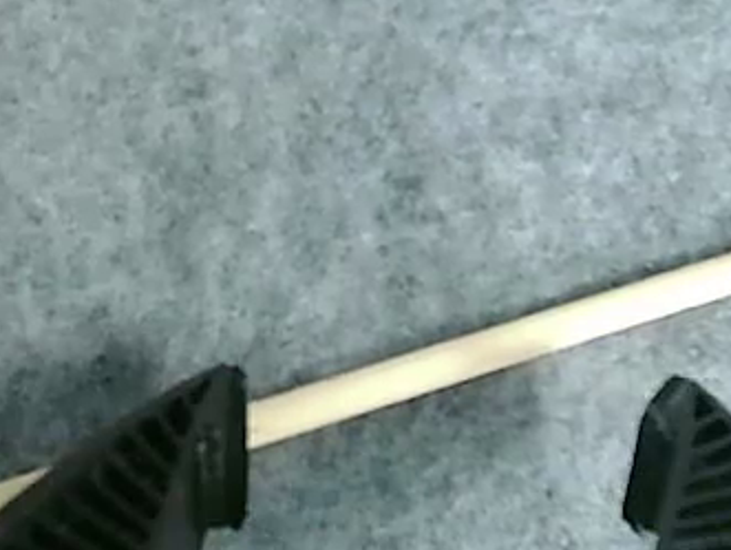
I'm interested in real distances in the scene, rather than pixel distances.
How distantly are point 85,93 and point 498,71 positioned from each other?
59 millimetres

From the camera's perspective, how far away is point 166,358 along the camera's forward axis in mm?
133

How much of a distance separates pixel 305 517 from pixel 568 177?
6.0cm

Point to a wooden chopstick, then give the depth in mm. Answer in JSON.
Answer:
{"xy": [579, 319], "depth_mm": 140}

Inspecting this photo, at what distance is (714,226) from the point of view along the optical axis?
0.481 feet

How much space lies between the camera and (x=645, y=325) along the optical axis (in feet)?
0.470

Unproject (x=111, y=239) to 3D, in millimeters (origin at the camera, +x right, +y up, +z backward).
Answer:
(-34, 5, -133)

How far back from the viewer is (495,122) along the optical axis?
14.3 centimetres

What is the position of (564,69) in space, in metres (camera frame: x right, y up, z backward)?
(0.029, 0.030, -0.146)

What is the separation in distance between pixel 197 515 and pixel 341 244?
0.044 m

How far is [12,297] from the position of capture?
13.0cm

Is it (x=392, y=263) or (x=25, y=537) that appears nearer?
(x=25, y=537)

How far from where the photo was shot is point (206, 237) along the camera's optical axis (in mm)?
135

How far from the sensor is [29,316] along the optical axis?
0.130 m

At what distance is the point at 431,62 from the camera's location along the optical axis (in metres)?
0.143

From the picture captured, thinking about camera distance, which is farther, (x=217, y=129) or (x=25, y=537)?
(x=217, y=129)

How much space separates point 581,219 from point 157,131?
61 millimetres
